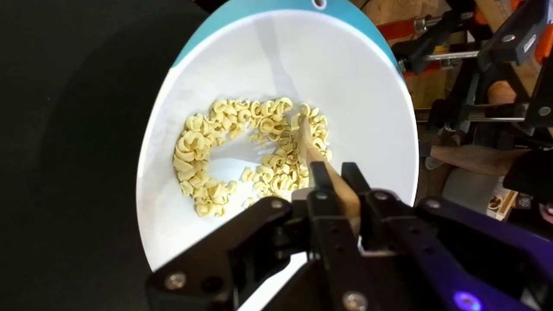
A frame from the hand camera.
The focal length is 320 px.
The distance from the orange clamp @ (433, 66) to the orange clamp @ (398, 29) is 6.7 cm.
